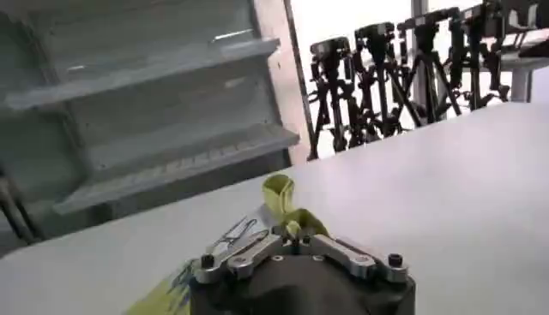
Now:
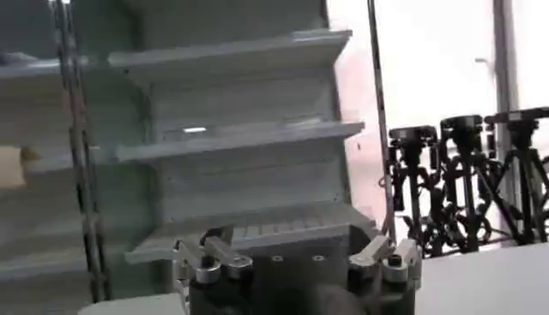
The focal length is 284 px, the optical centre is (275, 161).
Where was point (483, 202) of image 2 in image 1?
[396, 106]
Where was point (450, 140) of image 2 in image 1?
[365, 50]
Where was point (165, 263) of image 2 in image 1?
[104, 209]
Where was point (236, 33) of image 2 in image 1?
out of view
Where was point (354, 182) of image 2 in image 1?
[281, 102]
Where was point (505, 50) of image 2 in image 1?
out of view
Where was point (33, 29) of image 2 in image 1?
out of view
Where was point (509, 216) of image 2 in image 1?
[416, 115]
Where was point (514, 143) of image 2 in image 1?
[420, 47]
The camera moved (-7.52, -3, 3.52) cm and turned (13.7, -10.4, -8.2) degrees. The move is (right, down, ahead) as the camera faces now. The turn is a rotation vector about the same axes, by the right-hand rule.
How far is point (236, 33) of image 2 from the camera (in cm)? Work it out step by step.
In image 1: out of view, so can't triangulate
Depth by eye ~ 138.5 cm
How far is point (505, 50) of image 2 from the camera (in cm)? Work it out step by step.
In image 1: out of view, so can't triangulate
Depth by eye ~ 163.8 cm
